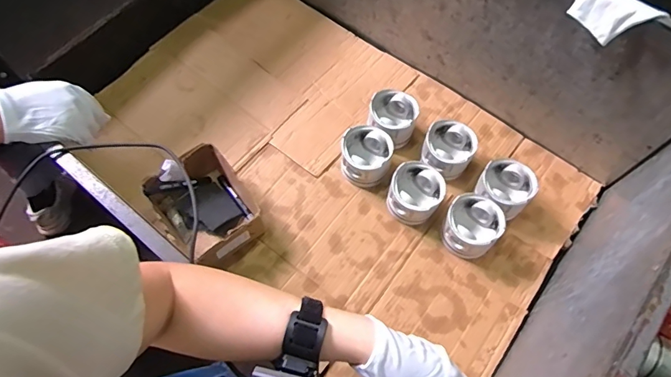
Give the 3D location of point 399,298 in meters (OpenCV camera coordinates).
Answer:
(0.124, 0.213, 0.828)

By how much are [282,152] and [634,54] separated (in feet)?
2.202

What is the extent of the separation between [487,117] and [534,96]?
130mm

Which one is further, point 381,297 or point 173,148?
point 173,148

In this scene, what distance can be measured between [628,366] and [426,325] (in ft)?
1.323

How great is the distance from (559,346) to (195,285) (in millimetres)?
495

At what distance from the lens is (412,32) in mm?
1004

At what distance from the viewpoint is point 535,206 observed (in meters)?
0.918

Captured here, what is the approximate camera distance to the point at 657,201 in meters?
0.629

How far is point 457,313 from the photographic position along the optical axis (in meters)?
0.812

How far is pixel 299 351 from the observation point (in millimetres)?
387

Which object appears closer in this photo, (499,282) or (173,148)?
(499,282)

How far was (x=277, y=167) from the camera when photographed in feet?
3.104

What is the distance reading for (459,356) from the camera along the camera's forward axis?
2.567 ft

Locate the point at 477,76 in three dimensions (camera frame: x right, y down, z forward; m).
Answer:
(0.314, -0.248, 0.950)

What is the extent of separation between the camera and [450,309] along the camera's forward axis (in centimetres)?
81.6

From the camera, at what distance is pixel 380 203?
0.908 metres

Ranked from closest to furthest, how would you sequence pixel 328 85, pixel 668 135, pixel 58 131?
pixel 58 131 < pixel 668 135 < pixel 328 85

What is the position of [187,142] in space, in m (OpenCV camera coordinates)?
(-0.327, -0.102, 0.950)

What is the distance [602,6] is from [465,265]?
499 millimetres

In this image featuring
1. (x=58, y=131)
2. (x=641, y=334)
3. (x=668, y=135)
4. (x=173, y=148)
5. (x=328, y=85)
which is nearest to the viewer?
(x=641, y=334)

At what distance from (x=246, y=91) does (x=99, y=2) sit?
79.8 centimetres

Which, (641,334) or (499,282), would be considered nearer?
(641,334)
